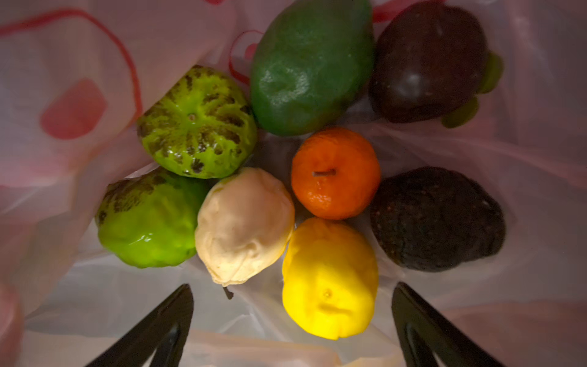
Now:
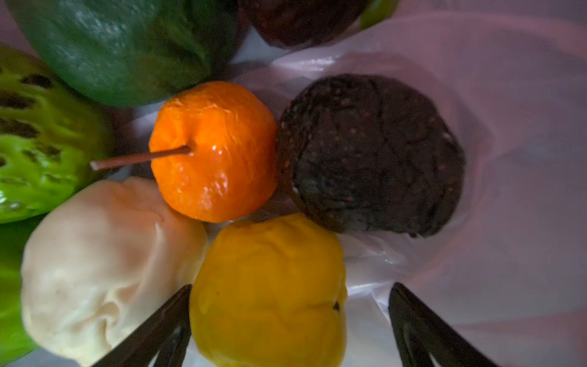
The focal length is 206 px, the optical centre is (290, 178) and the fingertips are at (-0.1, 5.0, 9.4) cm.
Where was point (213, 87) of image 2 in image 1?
[356, 139]
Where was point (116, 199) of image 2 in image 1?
[261, 183]
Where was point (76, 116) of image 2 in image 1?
[253, 133]
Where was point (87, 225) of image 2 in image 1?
[254, 195]
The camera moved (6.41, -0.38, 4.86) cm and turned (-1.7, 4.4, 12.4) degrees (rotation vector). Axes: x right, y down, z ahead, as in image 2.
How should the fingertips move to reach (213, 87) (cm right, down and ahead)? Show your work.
Match in image 1: (356, 139)
Lens distortion: small
Corrected for the turn = (356, 139) rotated by (1.7, -4.4, -12.4) degrees = (329, 122)
Parallax in x = 329 - 213 = 116 px
Pixels from centre = 329 - 290 = 39 px
Depth = (focal length * move right - pixels from centre * move ahead) / parallax = (206 * 6.41 - 39 * 4.86) / 116 = (1320.46 - 189.54) / 116 = 1130.92 / 116 = 9.7 cm
Right of the camera ~ -3.6 cm
Down from the camera ~ -4.0 cm
Offset = (right, down, depth) - fingertips = (-3.6, -4.0, 9.7) - (-0.1, 5.0, 9.4) = (-3.5, -9.0, 0.3) cm
If I closed now, would that point be between the fingertips? no
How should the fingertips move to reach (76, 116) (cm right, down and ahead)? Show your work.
Match in image 1: (253, 133)
Lens distortion: small
Corrected for the turn = (253, 133) rotated by (1.7, -4.4, -12.4) degrees = (226, 137)
Parallax in x = 226 - 76 = 150 px
Pixels from centre = 226 - 290 = -64 px
Depth = (focal length * move right - pixels from centre * move ahead) / parallax = (206 * 6.41 - (-64) * 4.86) / 150 = (1320.46 - (-311.04)) / 150 = 1631.5 / 150 = 10.9 cm
Right of the camera ~ -11.4 cm
Down from the camera ~ -3.1 cm
Offset = (right, down, depth) - fingertips = (-11.4, -3.1, 10.9) - (-0.1, 5.0, 9.4) = (-11.3, -8.1, 1.5) cm
If I closed now, would that point be between the fingertips? no
